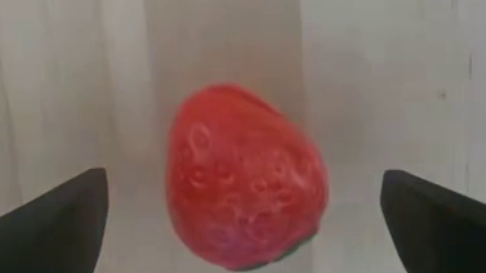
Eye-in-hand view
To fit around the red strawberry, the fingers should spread 3.8 cm.
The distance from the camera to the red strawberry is 9.6 cm.
